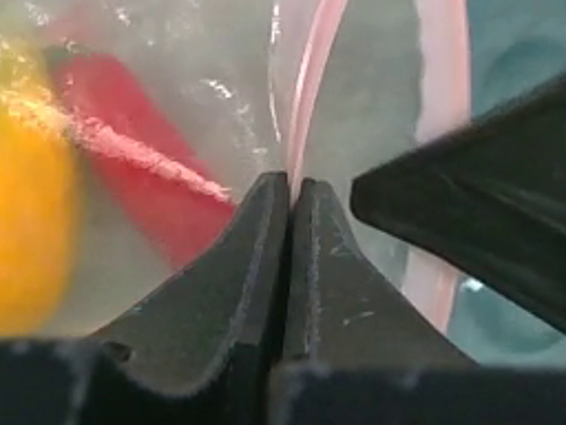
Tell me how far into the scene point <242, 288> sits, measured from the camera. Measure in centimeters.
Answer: about 9.7 cm
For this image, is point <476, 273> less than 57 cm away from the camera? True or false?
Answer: true
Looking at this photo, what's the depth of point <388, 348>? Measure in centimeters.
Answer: about 8.0 cm
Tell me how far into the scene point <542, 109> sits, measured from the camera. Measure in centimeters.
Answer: about 21.2 cm
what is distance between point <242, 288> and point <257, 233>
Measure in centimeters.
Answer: about 1.9 cm
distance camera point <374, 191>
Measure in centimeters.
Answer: about 24.7 cm
